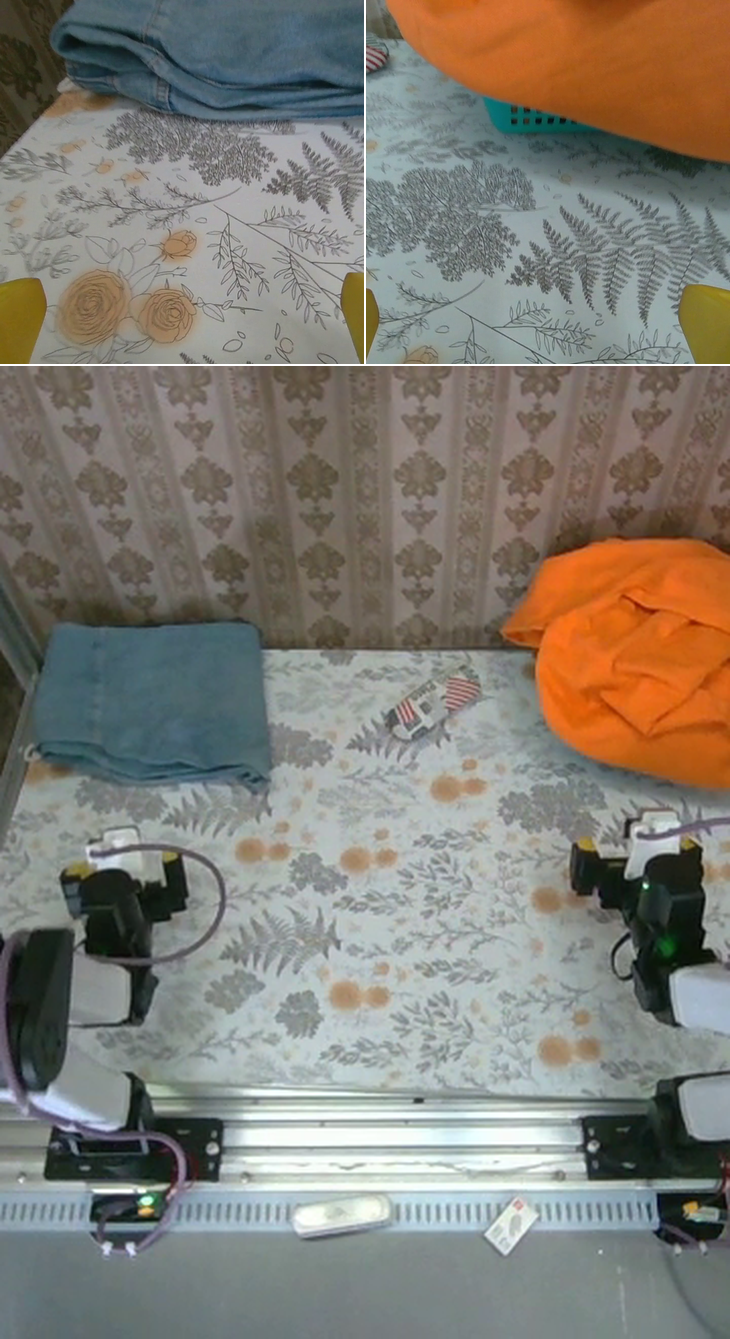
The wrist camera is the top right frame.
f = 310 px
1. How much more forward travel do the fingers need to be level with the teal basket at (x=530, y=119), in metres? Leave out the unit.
0.195
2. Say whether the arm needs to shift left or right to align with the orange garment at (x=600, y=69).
right
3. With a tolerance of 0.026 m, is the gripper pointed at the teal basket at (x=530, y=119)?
yes
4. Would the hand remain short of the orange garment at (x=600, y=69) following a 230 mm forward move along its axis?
no
